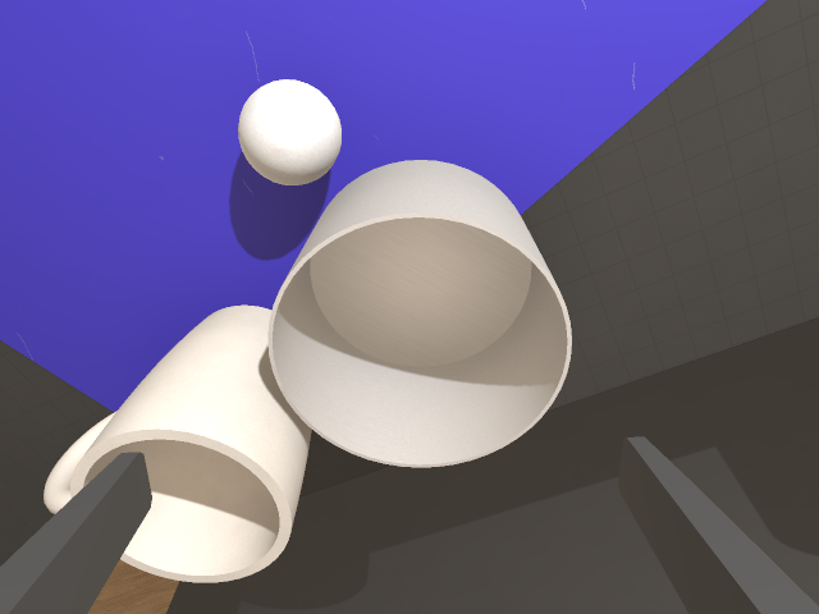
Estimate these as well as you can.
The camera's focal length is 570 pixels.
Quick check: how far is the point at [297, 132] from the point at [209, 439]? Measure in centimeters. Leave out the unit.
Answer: 10.2
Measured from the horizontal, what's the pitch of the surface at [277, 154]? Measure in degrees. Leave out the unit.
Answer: 10
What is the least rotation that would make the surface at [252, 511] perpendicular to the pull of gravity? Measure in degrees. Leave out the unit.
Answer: 88
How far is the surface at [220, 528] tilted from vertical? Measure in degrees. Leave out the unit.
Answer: 1
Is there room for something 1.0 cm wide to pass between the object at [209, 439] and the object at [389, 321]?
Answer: No
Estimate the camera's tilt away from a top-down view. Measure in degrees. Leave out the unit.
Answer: 29
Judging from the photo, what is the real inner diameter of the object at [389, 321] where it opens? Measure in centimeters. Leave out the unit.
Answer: 9.8
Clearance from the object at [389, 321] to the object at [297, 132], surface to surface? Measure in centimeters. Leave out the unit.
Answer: 1.1
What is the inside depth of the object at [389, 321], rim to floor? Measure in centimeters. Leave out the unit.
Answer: 6.1
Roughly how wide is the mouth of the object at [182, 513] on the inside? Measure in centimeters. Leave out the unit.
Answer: 6.6
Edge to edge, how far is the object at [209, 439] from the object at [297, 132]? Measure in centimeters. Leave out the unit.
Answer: 6.4
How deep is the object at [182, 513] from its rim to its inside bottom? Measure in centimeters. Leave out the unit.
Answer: 8.8
